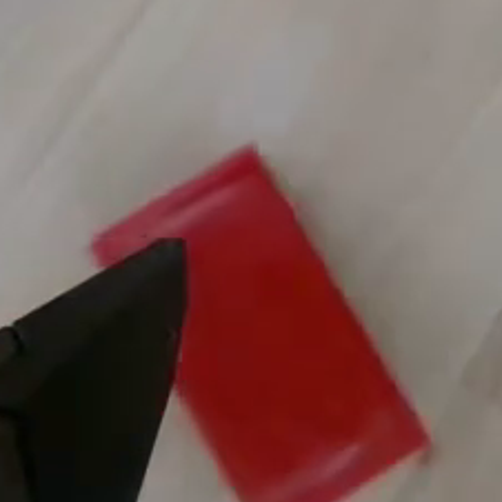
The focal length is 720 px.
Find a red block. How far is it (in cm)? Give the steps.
Pixel: (305, 418)
Edges: (169, 194), (348, 493)
Size in pixels = √((348 − 169)² + (493 − 194)²) = 348 px
Real size ≈ 6.2 cm
Depth = focal length × real size ÷ size in pixels = 720 × 6.2 ÷ 348 = 12.8 cm
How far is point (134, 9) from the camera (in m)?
0.145
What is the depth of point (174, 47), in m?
0.145
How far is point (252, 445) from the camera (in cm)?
12.5
